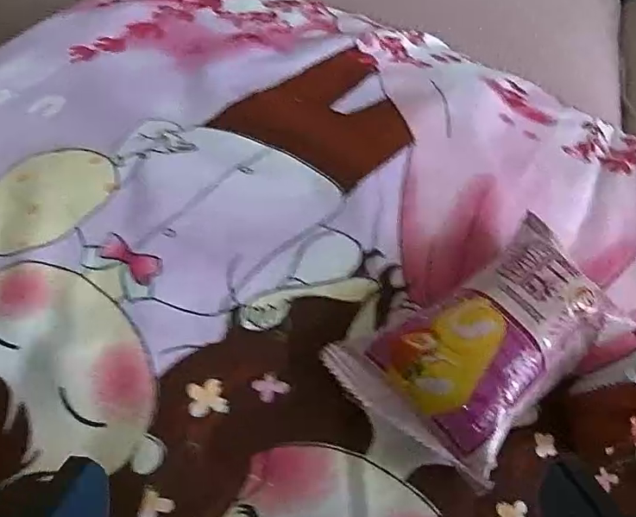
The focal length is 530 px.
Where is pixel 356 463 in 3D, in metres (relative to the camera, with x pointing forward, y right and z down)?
(0.159, 0.012, 0.064)

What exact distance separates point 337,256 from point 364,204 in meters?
0.03

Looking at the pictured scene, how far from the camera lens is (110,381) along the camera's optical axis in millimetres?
163

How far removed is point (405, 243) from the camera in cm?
20.8

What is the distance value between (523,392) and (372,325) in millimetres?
60

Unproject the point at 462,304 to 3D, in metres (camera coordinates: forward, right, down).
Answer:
(0.163, 0.046, 0.014)

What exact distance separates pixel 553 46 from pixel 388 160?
27.8cm

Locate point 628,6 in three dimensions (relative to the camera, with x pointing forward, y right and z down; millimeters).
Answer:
(644, 468, -399)

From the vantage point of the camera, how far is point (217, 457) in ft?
0.51

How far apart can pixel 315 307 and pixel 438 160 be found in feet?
0.33

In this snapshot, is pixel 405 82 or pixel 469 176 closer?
pixel 469 176

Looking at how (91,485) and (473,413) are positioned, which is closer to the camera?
(91,485)

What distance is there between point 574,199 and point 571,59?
227mm

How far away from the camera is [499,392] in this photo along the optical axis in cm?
14.5

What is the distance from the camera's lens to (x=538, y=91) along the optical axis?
1.034ft

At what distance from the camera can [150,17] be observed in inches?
12.12

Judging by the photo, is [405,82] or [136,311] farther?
[405,82]

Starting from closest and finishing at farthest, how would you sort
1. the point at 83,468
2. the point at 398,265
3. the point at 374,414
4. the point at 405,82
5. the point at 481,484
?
the point at 83,468
the point at 481,484
the point at 374,414
the point at 398,265
the point at 405,82

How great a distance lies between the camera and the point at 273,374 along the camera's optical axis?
174 millimetres

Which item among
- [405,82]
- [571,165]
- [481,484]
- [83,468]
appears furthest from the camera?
[405,82]

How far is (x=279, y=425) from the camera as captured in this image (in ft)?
0.54

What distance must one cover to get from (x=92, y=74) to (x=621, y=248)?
28.8cm

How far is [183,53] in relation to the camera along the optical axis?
0.917 ft
